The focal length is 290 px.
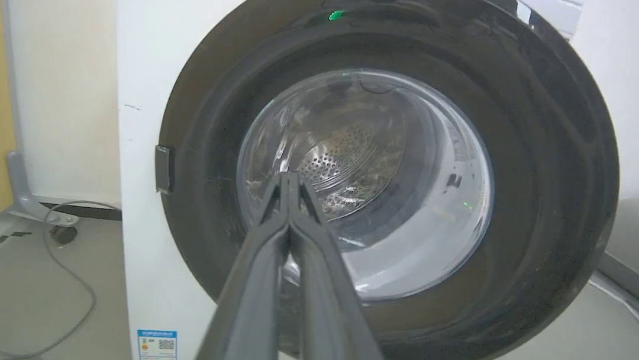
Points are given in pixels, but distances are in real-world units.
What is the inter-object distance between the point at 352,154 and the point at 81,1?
0.842m

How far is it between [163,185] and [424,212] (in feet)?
1.272

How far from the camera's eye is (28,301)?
24.89 inches

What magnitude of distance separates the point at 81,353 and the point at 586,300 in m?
1.509

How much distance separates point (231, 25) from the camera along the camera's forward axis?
1.003 feet

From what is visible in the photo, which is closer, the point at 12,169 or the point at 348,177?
the point at 348,177

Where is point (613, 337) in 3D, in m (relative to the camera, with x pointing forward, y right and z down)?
(0.916, 0.898, 0.483)

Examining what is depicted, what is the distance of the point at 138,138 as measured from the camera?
357 mm

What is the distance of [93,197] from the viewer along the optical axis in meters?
0.915

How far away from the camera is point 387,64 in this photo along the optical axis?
1.191ft

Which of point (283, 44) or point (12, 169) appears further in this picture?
point (12, 169)

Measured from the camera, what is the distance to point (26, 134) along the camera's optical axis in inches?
31.18

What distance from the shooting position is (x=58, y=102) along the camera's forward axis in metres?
0.772

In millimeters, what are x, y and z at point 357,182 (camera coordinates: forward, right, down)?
(505, 64, 4)

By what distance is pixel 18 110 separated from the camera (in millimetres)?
759

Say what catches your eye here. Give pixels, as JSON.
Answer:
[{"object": "door", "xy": [540, 135]}]

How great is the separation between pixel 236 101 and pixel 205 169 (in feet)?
0.326

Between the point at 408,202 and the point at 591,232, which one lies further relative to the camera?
the point at 408,202
